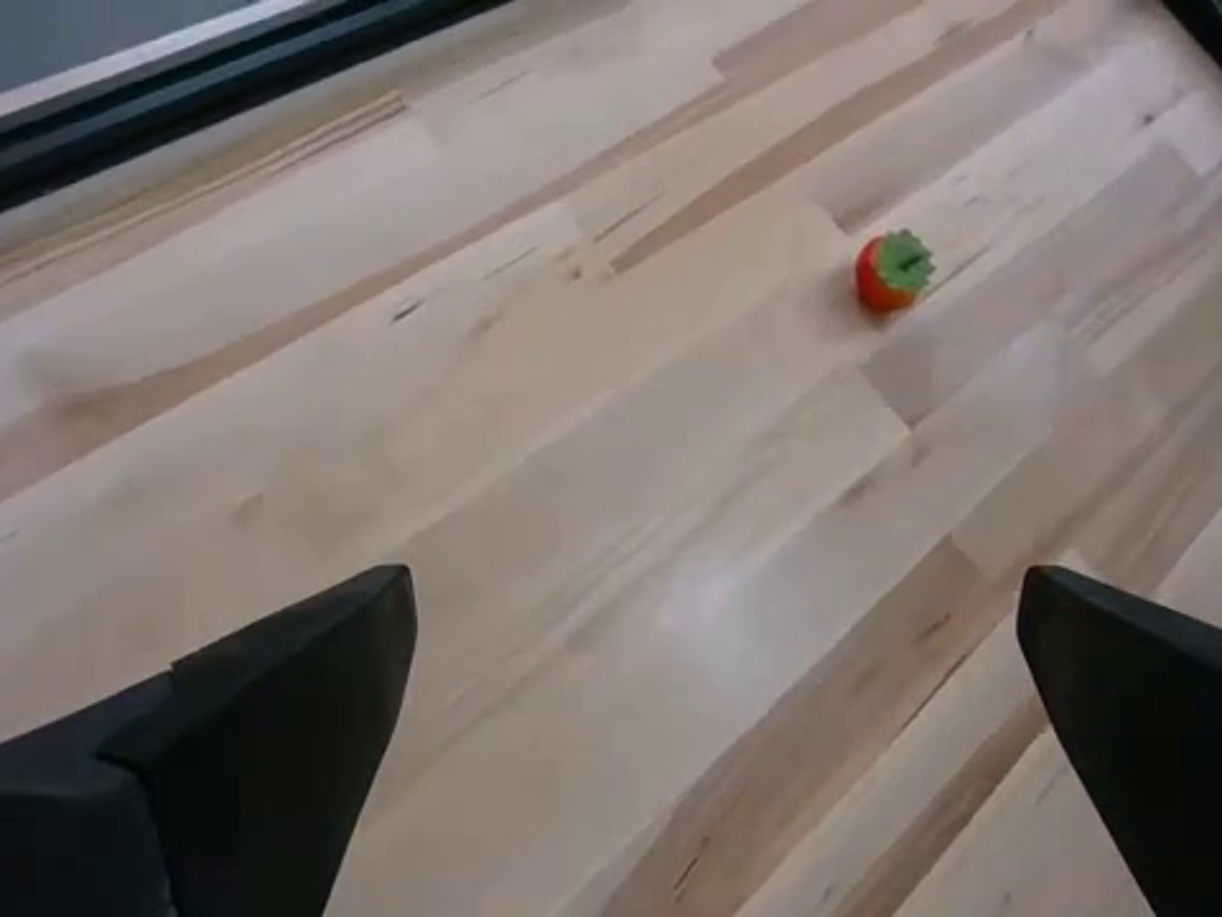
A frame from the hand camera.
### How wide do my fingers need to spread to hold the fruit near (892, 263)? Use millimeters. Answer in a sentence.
A gripper closing on the fruit near (892, 263) needs an opening of about 33 mm.

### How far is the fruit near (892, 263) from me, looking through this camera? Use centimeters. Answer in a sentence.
The distance from the camera to the fruit near (892, 263) is 36.9 cm.

